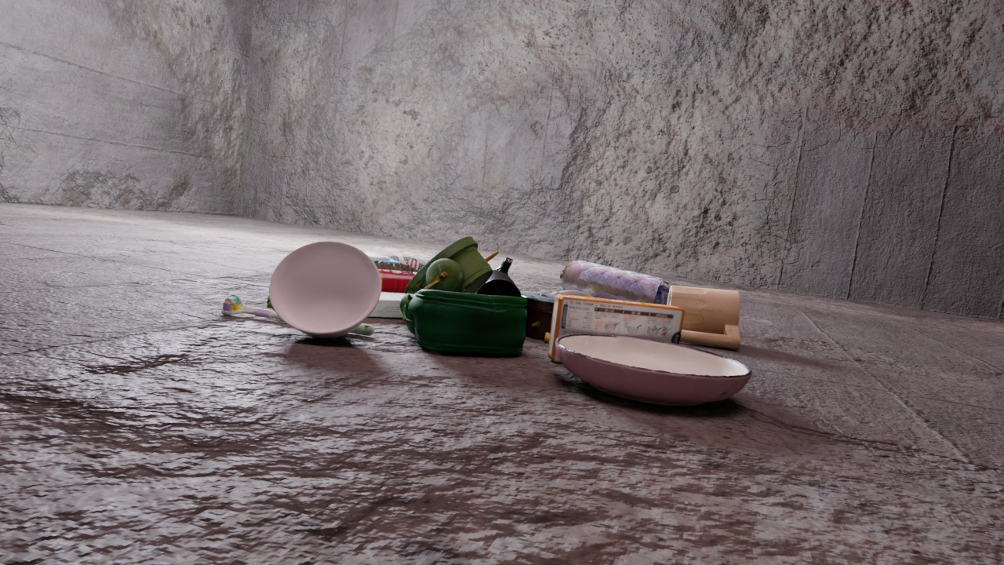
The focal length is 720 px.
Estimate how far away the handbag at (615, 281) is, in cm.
137.7
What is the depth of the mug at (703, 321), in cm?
111.6
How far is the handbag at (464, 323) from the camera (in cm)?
83.1
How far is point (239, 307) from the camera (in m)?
0.832
